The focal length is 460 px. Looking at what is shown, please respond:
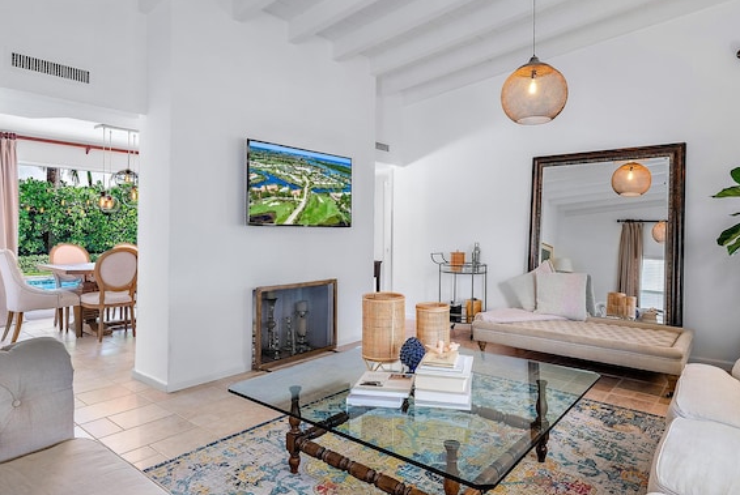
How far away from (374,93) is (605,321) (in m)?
3.42

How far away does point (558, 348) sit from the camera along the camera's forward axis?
155 inches

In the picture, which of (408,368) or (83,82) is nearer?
(408,368)

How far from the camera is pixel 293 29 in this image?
4.22 meters

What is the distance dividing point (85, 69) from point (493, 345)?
439cm

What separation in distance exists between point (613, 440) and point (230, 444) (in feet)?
7.31

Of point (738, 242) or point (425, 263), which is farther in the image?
point (425, 263)

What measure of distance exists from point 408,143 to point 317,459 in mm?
4797

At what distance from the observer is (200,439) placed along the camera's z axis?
273 centimetres

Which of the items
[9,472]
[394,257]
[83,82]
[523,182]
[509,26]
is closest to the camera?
[9,472]

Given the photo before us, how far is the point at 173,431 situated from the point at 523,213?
411 cm

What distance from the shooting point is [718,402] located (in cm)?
199

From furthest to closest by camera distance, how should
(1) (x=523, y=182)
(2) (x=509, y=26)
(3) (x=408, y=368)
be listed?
(1) (x=523, y=182), (2) (x=509, y=26), (3) (x=408, y=368)

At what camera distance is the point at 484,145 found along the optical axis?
5.60m

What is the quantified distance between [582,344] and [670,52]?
2938 millimetres

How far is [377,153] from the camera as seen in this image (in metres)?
5.93

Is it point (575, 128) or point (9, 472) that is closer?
point (9, 472)

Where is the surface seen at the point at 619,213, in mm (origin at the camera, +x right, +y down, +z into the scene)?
(2497, -341, 4558)

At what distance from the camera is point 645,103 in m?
4.47

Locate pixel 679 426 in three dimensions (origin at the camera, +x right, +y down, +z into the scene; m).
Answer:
(1.22, 0.71, 1.80)

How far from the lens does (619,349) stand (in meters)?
3.62

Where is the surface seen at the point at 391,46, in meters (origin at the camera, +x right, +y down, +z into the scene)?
(0.23, -2.13, 4.89)

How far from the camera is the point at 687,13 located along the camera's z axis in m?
4.20
